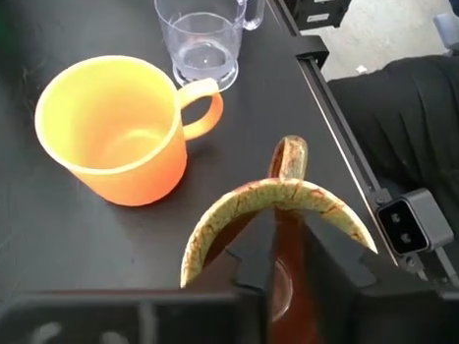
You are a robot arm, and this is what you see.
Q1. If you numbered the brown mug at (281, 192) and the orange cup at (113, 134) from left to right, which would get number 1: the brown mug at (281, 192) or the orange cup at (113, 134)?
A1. the orange cup

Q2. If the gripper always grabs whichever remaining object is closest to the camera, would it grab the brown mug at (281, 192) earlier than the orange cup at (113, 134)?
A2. yes

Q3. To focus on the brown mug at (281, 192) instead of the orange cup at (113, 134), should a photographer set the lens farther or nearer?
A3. nearer

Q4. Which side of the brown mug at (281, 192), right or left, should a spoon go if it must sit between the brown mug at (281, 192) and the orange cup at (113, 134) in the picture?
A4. left

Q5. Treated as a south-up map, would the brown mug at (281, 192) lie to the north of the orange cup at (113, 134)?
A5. yes

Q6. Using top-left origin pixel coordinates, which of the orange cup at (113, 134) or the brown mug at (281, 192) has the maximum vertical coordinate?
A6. the brown mug

